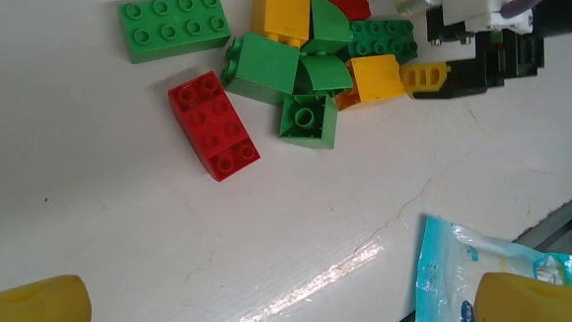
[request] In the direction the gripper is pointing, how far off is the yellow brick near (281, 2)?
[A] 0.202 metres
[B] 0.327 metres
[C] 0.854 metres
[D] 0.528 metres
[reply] A
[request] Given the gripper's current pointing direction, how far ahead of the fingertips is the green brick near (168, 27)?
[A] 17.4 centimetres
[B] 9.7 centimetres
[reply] A
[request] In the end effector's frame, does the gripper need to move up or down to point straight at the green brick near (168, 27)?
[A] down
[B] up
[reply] B
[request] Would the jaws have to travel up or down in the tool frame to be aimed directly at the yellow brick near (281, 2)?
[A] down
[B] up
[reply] B
